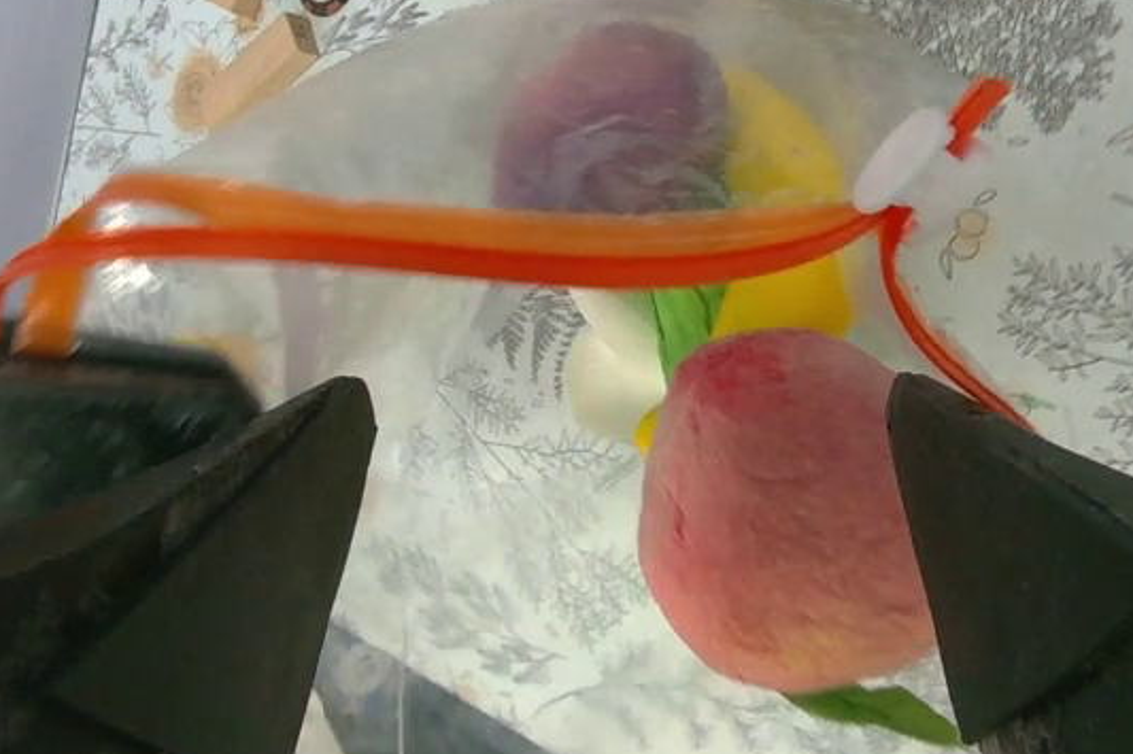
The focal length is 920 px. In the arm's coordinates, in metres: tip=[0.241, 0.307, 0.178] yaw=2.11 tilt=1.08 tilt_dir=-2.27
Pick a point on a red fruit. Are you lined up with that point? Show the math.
Red fruit: pixel (783, 574)
Going straight down, the gripper lands at: (913, 391)
Gap right in the image ≈ 0.012 m, after correcting for the viewing angle (in raw pixels, the point is left of the landing spot)
Gap up in the image ≈ -0.032 m
Image right, in the arm's axes = (cos(yaw), sin(yaw)) = (cos(2.11), sin(2.11)) = (-0.513, 0.858)
Image up, in the arm's axes = (-sin(yaw), cos(yaw)) = (-0.858, -0.513)
Move = gap right × image right + gap up × image up = 0.012 × (-0.513, 0.858) + (-0.032) × (-0.858, -0.513) = (0.021, 0.027) m
New position = tip + move = (0.241, 0.307) + (0.021, 0.027) = (0.262, 0.334) m
Length of the move = √(0.021² + 0.027²) = 0.034 m
Lined up (within 0.02 m)? 0.034 ≥ 0.02, so no
